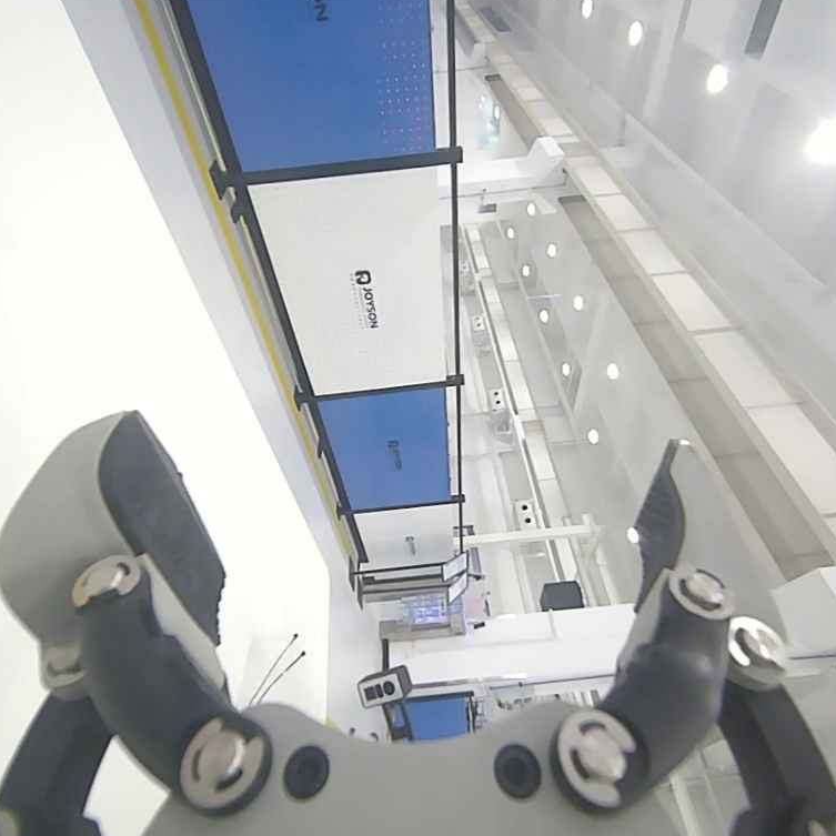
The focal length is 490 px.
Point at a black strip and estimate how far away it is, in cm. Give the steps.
Pixel: (452, 152)
Edges: (224, 181), (462, 153)
Apparent size = √((462 - 224)² + (181 - 153)²) = 240 px
Actual size ≈ 89.4 cm
Distance = focal length × actual size / apparent size = 490 × 89.4 / 240 = 182.5 cm
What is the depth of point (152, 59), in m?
1.569
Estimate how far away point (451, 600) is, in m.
3.459
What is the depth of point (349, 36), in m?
1.606
